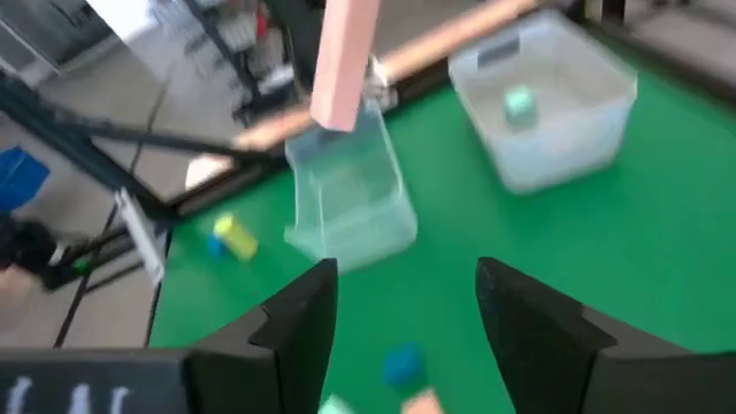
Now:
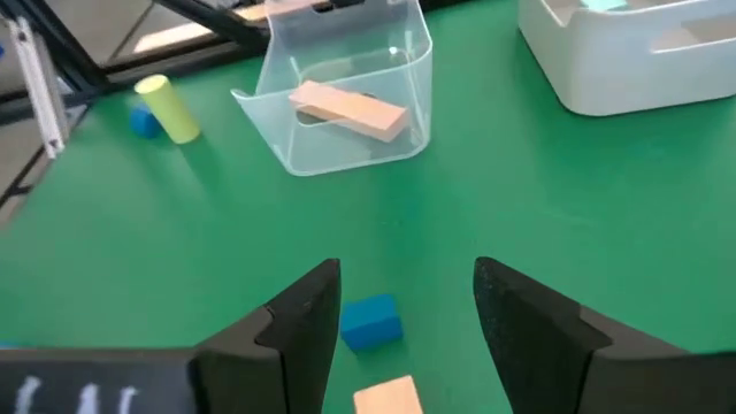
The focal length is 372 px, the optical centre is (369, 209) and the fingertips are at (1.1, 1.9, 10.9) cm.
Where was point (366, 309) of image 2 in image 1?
[397, 354]
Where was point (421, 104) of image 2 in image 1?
[407, 217]
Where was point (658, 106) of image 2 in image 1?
[569, 181]
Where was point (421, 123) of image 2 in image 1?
[410, 225]
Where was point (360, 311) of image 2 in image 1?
[392, 356]
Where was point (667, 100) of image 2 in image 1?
[574, 177]
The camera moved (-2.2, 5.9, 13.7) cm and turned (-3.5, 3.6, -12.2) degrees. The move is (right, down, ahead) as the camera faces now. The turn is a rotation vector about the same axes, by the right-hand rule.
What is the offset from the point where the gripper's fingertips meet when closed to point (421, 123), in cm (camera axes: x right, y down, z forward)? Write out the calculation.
Same point in image 1: (410, 225)
Lens distortion: small
Without the rotation = (410, 225) rotated by (3.5, -3.6, 12.2) degrees = (385, 208)
Disparity in y = 208 - 123 = 85 px
Pixels from centre = 208 - 209 = -1 px
Depth = (focal length * move down - pixels from centre * move ahead) / disparity = (372 * 5.9 - (-1) * 13.7) / 85 = (2194.8 - (-13.7)) / 85 = 2208.5 / 85 = 26.0 cm
Right of the camera = (x - centre x) * depth / focal length = (421 - 369) * 26.0 / 372 = 3.6 cm
Down from the camera = (y - centre y) * depth / focal length = (123 - 209) * 26.0 / 372 = -6.0 cm
From the fingertips = (right, down, depth) - fingertips = (3.6, -6.0, 26.0) - (1.1, 1.9, 10.9) = (2.5, -7.9, 15.1) cm
Would closing now pinch that exact spot? no
